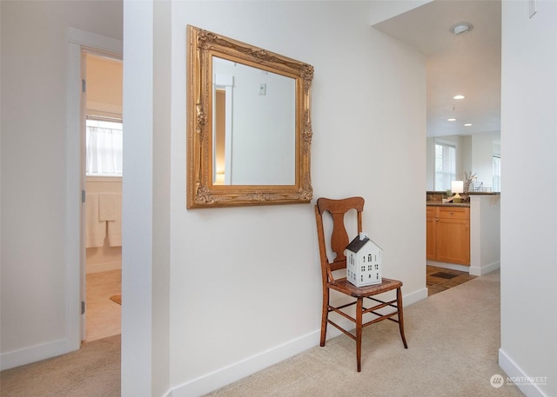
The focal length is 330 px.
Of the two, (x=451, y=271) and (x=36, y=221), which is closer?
(x=36, y=221)

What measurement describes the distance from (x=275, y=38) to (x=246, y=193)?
3.27 ft

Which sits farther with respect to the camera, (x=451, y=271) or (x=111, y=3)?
(x=451, y=271)

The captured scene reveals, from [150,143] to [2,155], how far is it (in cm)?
128

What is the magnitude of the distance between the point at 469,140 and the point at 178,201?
9210 millimetres

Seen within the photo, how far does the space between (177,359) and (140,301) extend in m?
0.41

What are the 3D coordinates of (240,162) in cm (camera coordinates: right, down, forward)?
(-21, -20, 189)

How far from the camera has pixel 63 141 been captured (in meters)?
2.27

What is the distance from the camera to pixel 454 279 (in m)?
4.20

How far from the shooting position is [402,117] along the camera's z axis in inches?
122

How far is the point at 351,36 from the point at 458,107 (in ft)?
13.1

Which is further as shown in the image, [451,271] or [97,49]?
[451,271]

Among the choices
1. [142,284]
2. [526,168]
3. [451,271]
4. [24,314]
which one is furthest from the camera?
[451,271]

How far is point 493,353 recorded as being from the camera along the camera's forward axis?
221cm

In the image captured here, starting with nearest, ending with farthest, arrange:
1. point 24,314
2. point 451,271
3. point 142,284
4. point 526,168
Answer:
1. point 142,284
2. point 526,168
3. point 24,314
4. point 451,271

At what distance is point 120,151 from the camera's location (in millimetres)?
4578

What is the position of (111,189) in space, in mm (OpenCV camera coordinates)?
(-2226, -116, 4438)

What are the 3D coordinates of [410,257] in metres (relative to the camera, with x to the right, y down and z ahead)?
(1.26, 0.57, 3.18)

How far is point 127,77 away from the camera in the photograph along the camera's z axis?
148 centimetres

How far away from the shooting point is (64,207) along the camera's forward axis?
227 cm

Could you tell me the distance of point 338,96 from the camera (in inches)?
98.2

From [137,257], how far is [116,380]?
94cm

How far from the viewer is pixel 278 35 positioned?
6.86ft
